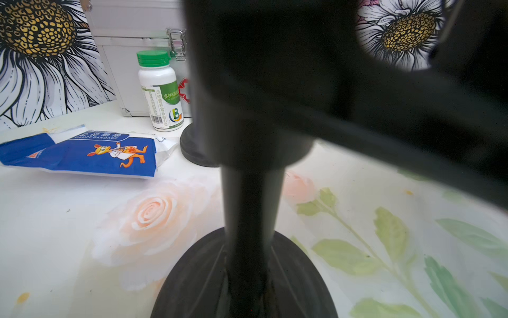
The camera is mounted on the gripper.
The case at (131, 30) is the target. How far do I shift sideways and vertically to align?
Left by 17.1 cm / up by 12.1 cm.

Relative to the hand, does the packet fall on the left or right?
Left.

How far must the jaws travel forward to reach the level of the case?
24.6 cm.

How far ahead of the fingertips is the bottle, measured along the gripper's pointing direction?
21.1 cm.

